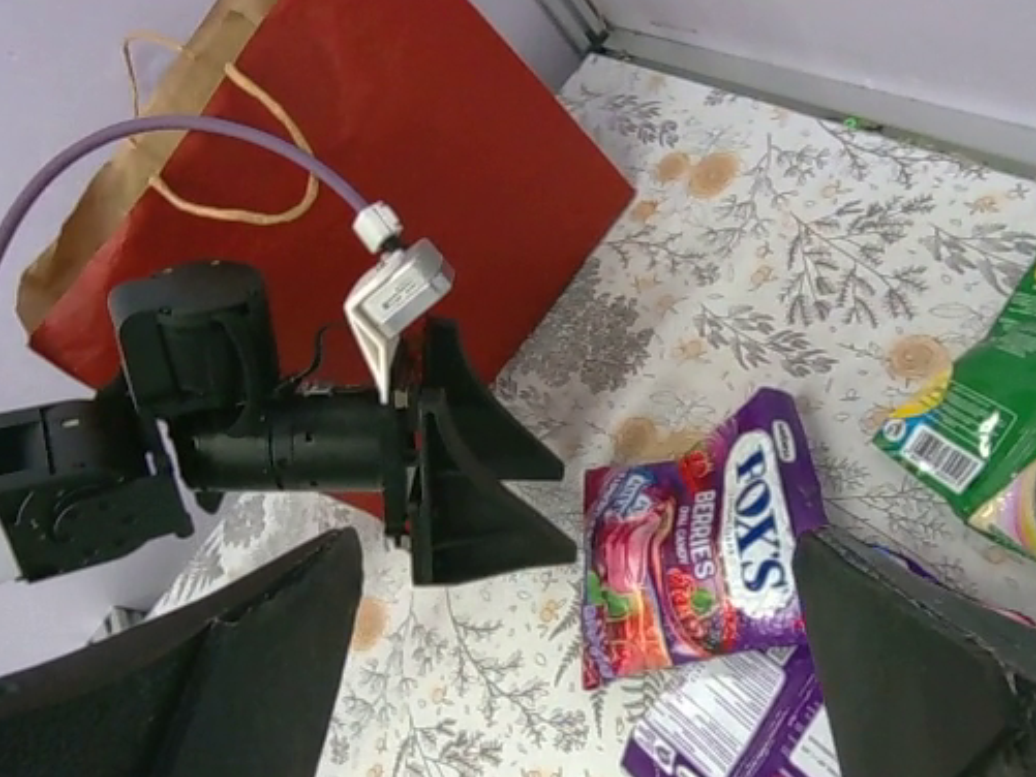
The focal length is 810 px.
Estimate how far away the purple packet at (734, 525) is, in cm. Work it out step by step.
Actual size ≈ 13.0 cm
Opposite edges: (586, 558), (821, 507)
Size in the image = sqrt((821 - 586)^2 + (558 - 507)^2) = 240 px
Depth = focal length * actual size / size in the image = 810 * 13.0 / 240 = 43.9 cm
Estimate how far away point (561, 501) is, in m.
0.526
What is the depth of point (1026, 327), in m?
0.374
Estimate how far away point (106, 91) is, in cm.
59.0
